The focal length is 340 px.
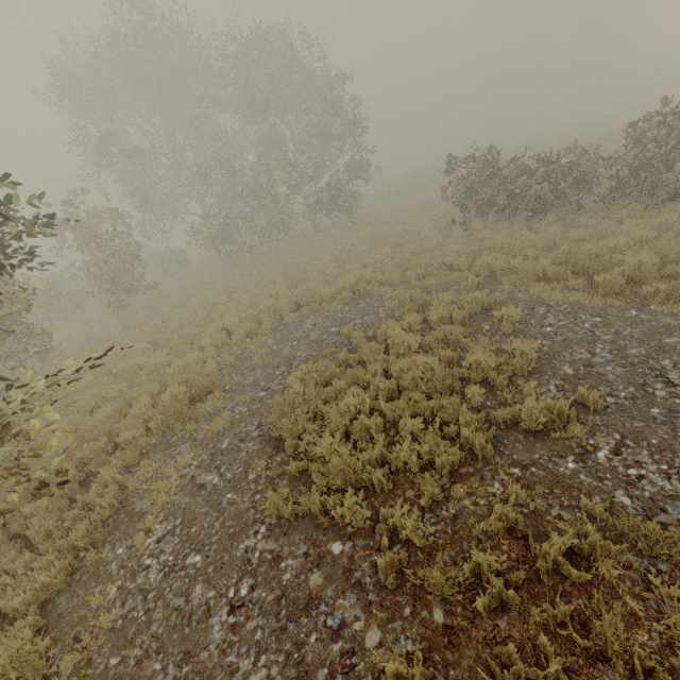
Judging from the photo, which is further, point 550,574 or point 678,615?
point 550,574

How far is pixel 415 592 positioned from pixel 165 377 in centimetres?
872

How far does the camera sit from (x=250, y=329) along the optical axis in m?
12.2

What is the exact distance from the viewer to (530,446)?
529 cm

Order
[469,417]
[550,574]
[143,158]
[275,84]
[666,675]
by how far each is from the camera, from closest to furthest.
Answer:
[666,675] → [550,574] → [469,417] → [275,84] → [143,158]

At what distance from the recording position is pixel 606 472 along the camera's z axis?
4645 millimetres

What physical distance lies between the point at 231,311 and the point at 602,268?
12256mm

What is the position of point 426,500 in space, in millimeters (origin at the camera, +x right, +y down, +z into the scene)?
(1222, 2271, 4797)

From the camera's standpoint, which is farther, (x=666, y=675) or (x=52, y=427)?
(x=52, y=427)

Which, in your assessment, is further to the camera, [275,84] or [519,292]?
[275,84]

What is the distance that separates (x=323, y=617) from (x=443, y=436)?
320cm

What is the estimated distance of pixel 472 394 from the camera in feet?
20.5

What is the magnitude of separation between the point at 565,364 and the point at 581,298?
3.05 m

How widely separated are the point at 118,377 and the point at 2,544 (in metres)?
6.23

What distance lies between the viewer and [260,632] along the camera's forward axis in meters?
3.99

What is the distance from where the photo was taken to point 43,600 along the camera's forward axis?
16.6 ft

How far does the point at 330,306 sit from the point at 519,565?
32.6 ft

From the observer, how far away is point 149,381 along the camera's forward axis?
914 centimetres

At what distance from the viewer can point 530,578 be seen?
150 inches

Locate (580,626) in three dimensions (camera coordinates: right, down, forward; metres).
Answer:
(2.38, 2.83, 3.36)

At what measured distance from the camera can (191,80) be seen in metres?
20.7

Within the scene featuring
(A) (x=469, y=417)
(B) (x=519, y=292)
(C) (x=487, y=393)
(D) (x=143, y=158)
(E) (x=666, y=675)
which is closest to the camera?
(E) (x=666, y=675)

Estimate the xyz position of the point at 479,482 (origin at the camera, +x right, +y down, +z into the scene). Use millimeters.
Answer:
(2043, 2090, 4973)
